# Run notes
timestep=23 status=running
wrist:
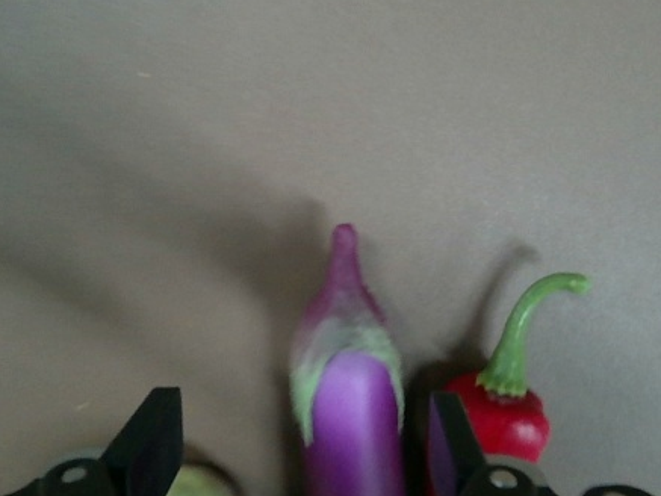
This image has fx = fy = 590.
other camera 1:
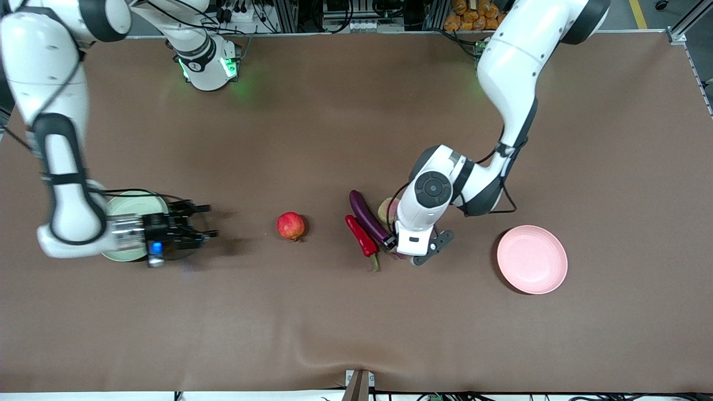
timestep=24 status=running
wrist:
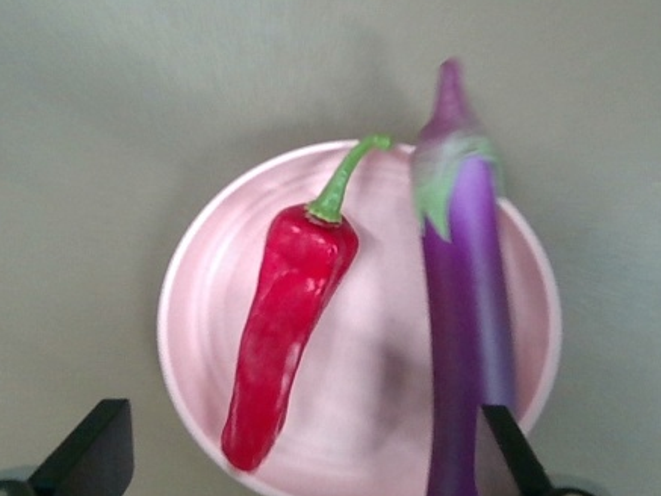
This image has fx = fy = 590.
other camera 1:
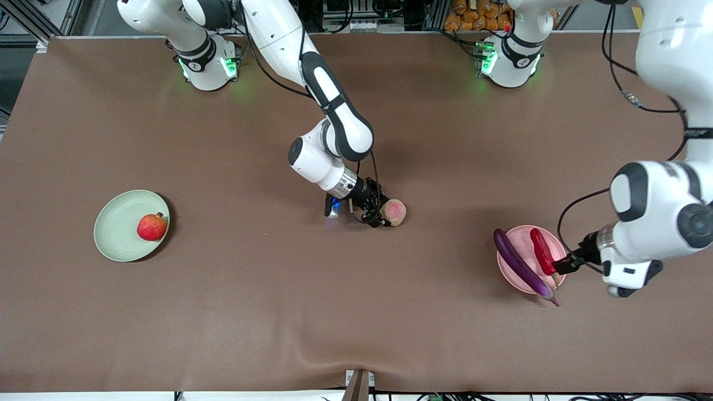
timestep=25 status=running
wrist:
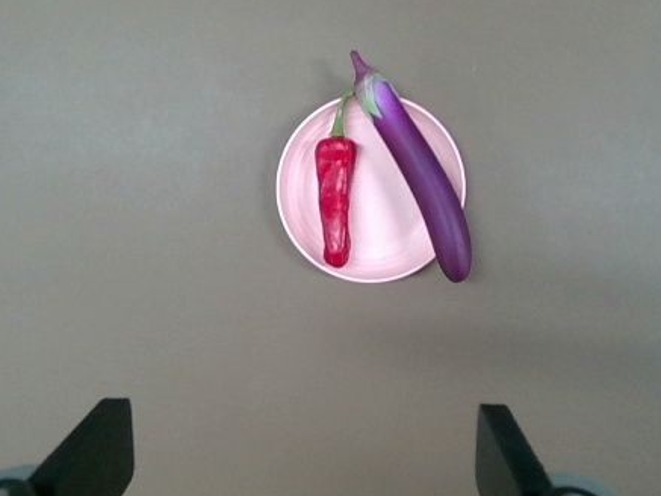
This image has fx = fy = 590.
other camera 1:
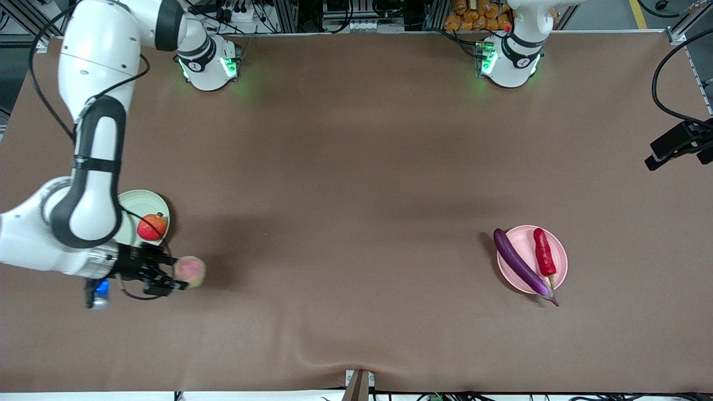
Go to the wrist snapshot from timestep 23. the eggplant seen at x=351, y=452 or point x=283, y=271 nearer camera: the eggplant seen at x=351, y=452
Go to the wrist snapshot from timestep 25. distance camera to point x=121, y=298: 647 millimetres
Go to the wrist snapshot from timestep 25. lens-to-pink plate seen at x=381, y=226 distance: 635 millimetres
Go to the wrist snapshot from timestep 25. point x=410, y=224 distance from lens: 635 millimetres
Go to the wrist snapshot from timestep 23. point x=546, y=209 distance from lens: 212 millimetres
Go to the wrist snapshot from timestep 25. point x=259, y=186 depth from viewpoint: 638 millimetres
